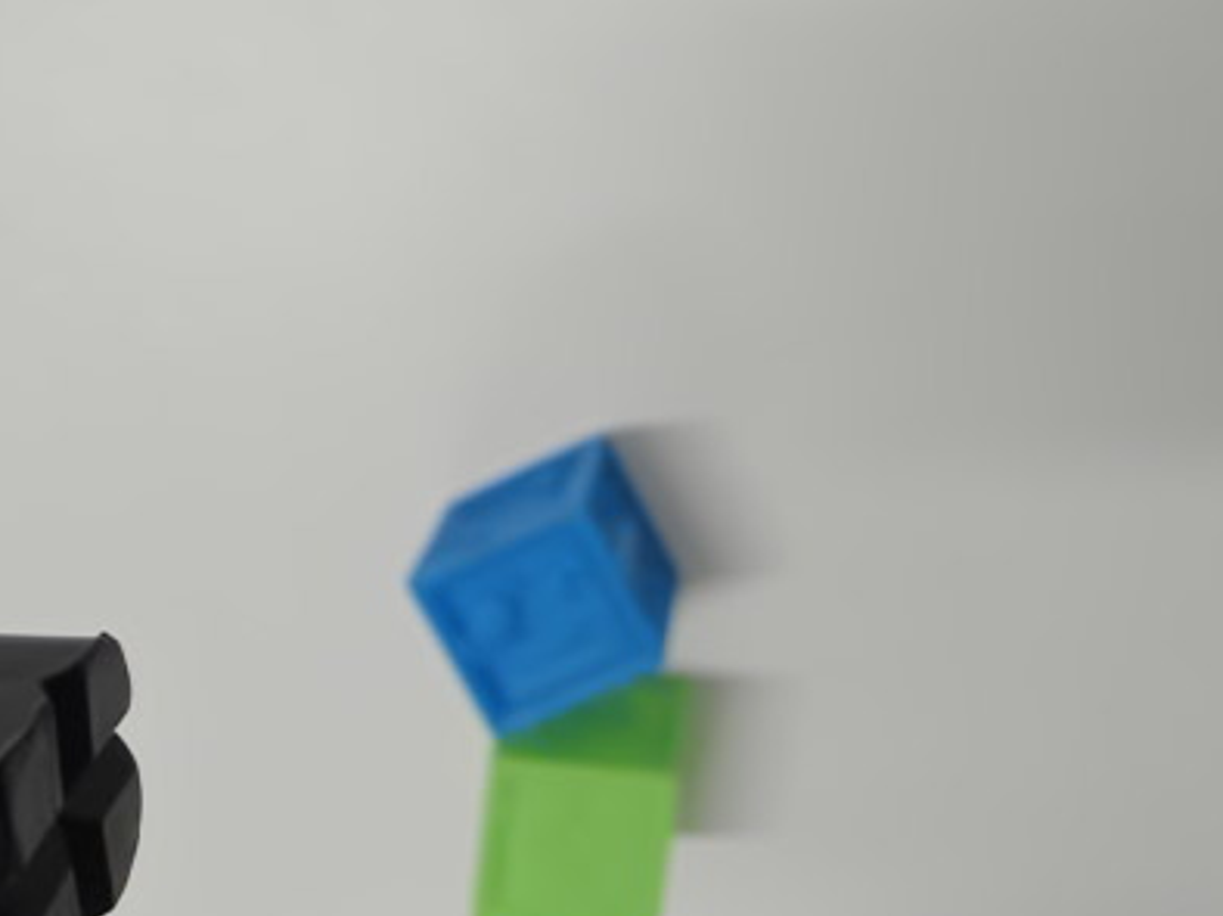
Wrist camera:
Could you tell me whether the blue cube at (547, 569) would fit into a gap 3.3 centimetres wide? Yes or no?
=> No
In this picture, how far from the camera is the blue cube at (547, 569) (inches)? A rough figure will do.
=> 17 inches
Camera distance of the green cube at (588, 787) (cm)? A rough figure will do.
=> 44 centimetres
